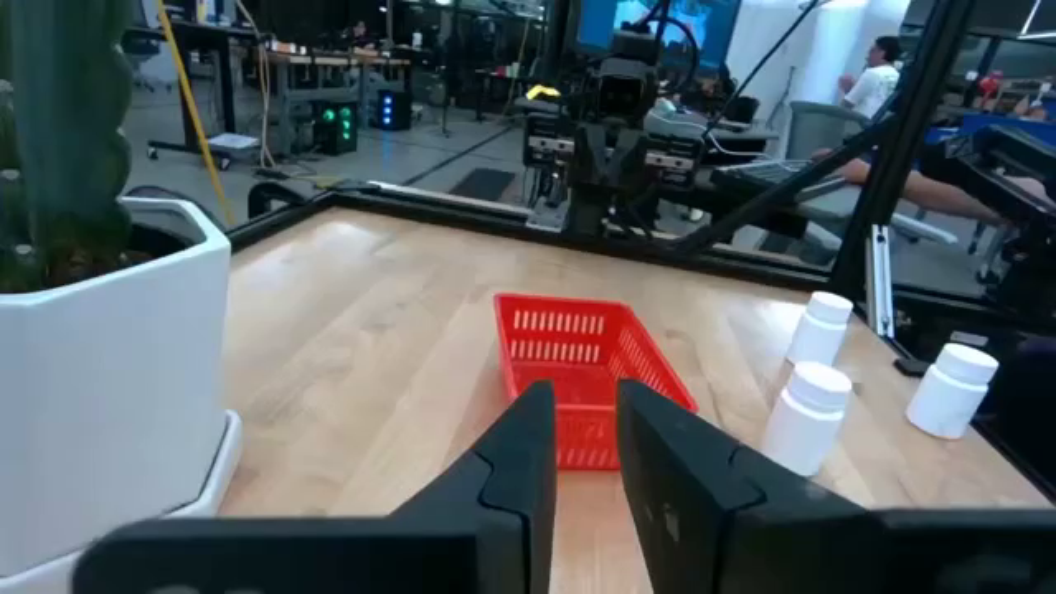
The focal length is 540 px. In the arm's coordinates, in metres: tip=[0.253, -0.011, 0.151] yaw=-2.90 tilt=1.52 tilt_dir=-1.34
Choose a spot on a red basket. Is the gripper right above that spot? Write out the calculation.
Red basket: pixel (578, 344)
Where the gripper would land: below the picture
Error right in the picture ~ 0.049 m
Error up in the picture ~ 0.290 m
Picture right, in the arm's axes = (cos(yaw), sin(yaw)) = (cos(-2.90), sin(-2.90)) = (-0.971, -0.239)
Picture up, in the arm's axes = (-sin(yaw), cos(yaw)) = (0.239, -0.971)
Move = error right * picture right + error up * picture up = 0.049 * (-0.971, -0.239) + 0.290 * (0.239, -0.971) = (0.022, -0.293) m
Goal = tip + move = (0.253, -0.011) + (0.022, -0.293) = (0.275, -0.304) m
Distance to move = sqrt(0.022**2 + (-0.293)**2) = 0.294 m
Lined up (within 0.02 m)? 0.294 >= 0.02, so no
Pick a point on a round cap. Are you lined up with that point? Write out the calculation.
Round cap: pixel (819, 386)
Where the gripper would land: below the picture
Error right in the picture ~ 0.191 m
Error up in the picture ~ 0.198 m
Picture right, in the arm's axes = (cos(yaw), sin(yaw)) = (cos(-2.90), sin(-2.90)) = (-0.971, -0.239)
Picture up, in the arm's axes = (-sin(yaw), cos(yaw)) = (0.239, -0.971)
Move = error right * picture right + error up * picture up = 0.191 * (-0.971, -0.239) + 0.198 * (0.239, -0.971) = (-0.138, -0.238) m
Goal = tip + move = (0.253, -0.011) + (-0.138, -0.238) = (0.115, -0.249) m
Distance to move = sqrt((-0.138)**2 + (-0.238)**2) = 0.275 m
Lined up (within 0.02 m)? 0.275 >= 0.02, so no
